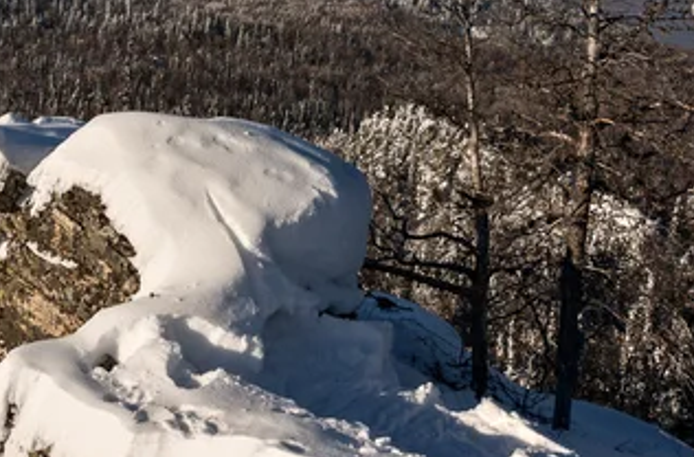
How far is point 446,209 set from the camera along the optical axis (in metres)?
13.6

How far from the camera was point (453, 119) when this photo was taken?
12.4 m

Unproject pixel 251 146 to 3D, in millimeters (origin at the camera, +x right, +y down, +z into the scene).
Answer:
(-1386, -1185, 10723)

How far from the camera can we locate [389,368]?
33.0ft

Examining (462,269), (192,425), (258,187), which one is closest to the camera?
(192,425)

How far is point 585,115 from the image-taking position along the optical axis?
11915 mm

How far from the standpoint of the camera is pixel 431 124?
47.7 ft

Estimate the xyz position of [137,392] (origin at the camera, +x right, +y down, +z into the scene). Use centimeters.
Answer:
(-203, 157, 722)

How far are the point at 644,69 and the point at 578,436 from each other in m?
5.80

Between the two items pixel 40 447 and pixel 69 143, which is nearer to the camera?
pixel 40 447

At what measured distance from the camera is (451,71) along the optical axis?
12.2 m

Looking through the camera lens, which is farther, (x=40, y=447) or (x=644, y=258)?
(x=644, y=258)

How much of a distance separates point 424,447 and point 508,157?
5.73m

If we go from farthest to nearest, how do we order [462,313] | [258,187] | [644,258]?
[462,313], [644,258], [258,187]

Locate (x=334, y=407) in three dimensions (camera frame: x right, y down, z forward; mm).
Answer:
(-168, 2005, 8785)

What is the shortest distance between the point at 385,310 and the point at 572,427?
366 cm

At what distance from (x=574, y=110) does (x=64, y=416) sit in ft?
28.6

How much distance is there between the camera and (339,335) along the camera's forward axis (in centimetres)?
979

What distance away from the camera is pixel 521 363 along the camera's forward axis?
40.7m

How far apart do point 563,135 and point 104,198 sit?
6.95 metres

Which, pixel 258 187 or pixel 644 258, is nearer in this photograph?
pixel 258 187

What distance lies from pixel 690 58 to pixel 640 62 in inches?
26.4

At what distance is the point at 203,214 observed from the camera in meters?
9.64
